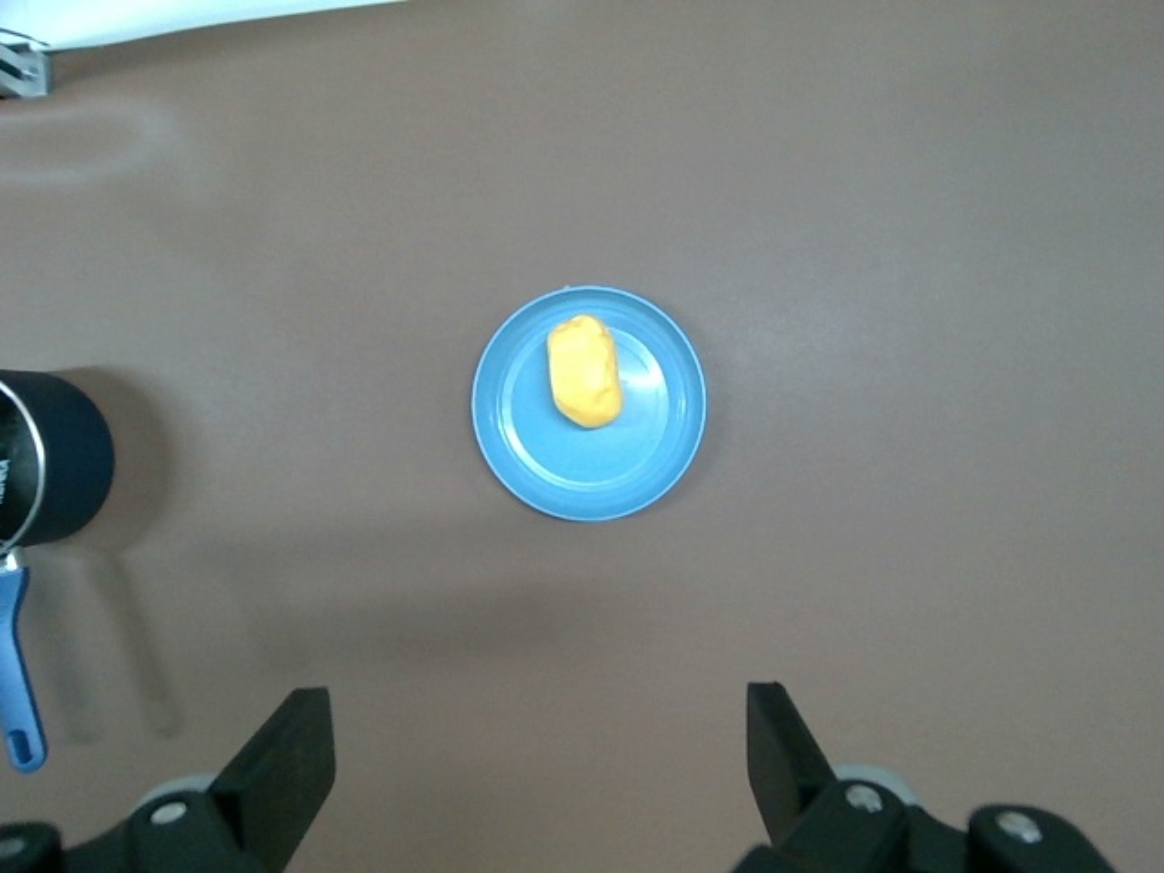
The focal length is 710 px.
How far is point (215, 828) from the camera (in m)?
0.099
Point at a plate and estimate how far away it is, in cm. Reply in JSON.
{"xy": [646, 459], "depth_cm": 60.2}
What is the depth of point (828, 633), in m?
0.607
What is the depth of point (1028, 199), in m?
0.583
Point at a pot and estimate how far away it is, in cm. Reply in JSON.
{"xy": [59, 459], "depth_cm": 58.2}
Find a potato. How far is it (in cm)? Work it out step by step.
Pixel: (584, 371)
Endpoints: (575, 318), (592, 427)
Size in pixels = sqrt((592 - 575)^2 + (427 - 318)^2) = 110 px
Actual size ≈ 9.0 cm
Depth = focal length * actual size / size in pixels = 710 * 9.0 / 110 = 58.1 cm
